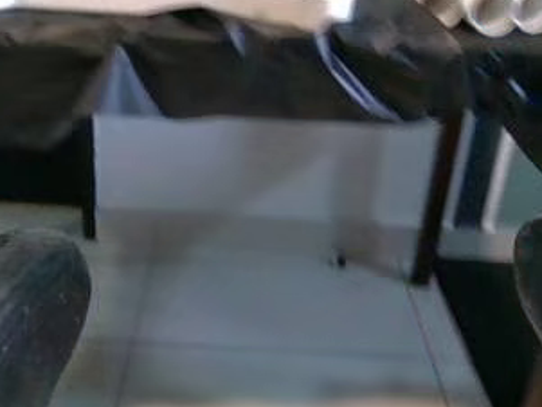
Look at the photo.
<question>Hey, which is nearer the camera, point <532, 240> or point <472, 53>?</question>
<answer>point <532, 240></answer>
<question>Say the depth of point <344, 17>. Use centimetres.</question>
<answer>68.8 centimeters</answer>
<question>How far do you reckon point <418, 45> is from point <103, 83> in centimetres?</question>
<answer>29.3 centimeters</answer>
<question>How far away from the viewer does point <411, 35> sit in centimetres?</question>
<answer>68.6 centimeters</answer>
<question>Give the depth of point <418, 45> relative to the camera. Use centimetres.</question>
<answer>67.8 centimeters</answer>
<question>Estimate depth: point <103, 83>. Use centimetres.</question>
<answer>64.2 centimeters</answer>
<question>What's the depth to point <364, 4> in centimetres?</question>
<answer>71.6 centimeters</answer>
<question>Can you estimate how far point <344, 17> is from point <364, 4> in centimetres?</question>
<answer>4.1 centimeters</answer>
